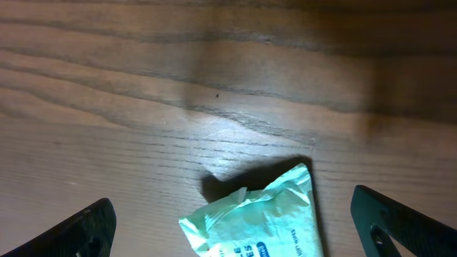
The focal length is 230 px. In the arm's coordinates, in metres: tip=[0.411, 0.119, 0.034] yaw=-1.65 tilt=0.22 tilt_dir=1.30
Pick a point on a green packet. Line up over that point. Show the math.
Green packet: at (258, 223)
Going straight down, the gripper lands at: (242, 159)
Offset right in the image: about 0.012 m
Offset up in the image: about -0.024 m
Image right, in the arm's axes = (cos(yaw), sin(yaw)) = (cos(-1.65), sin(-1.65)) = (-0.079, -0.997)
Image up, in the arm's axes = (-sin(yaw), cos(yaw)) = (0.997, -0.079)
Move = offset right * image right + offset up * image up = 0.012 * (-0.079, -0.997) + (-0.024) * (0.997, -0.079) = (-0.025, -0.010) m
Target = tip + move = (0.411, 0.119) + (-0.025, -0.010) = (0.386, 0.109) m
Distance to move = sqrt((-0.025)^2 + (-0.010)^2) = 0.027 m
Already lined up (within 0.02 m)? 0.027 >= 0.02, so no
